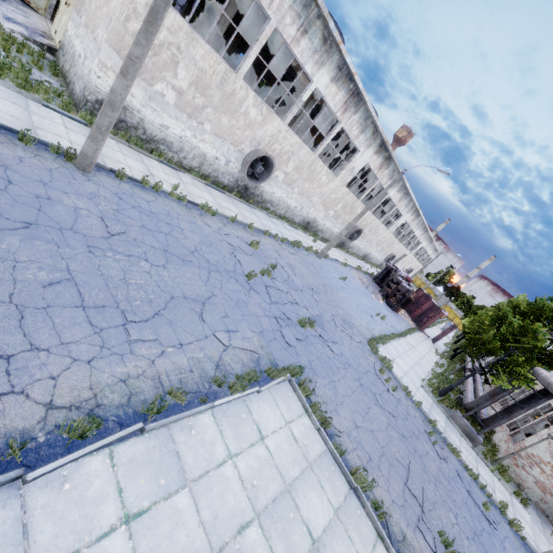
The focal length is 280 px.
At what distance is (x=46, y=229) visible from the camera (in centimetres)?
619

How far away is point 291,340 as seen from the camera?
991 cm

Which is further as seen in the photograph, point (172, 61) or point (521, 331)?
point (521, 331)

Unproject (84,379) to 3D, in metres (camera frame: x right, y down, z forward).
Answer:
(-3.17, 1.70, 4.56)

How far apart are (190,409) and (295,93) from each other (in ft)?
133

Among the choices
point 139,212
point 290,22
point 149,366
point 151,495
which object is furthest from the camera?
point 290,22

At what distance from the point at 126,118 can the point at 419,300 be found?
33.3 meters

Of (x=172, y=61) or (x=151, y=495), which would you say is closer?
(x=151, y=495)

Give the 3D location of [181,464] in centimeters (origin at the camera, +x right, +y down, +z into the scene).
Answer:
(-159, 316, 465)

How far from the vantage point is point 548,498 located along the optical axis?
1523 cm

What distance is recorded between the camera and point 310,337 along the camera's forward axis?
11297 millimetres

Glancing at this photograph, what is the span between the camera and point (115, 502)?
3.76 m

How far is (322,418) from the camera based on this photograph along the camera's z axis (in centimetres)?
783

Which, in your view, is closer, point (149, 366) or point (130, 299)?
point (149, 366)

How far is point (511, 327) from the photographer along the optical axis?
15523mm

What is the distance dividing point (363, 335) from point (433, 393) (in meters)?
6.13

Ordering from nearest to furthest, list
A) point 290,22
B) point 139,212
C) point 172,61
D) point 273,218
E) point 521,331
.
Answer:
1. point 139,212
2. point 172,61
3. point 290,22
4. point 521,331
5. point 273,218

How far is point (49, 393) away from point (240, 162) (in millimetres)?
15720

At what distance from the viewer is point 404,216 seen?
123ft

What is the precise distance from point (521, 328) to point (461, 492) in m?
9.45

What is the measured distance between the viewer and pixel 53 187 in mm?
7289

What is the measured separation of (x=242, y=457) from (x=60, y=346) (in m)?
3.91

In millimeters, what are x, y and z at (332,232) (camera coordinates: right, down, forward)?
(6044, -4826, 29984)
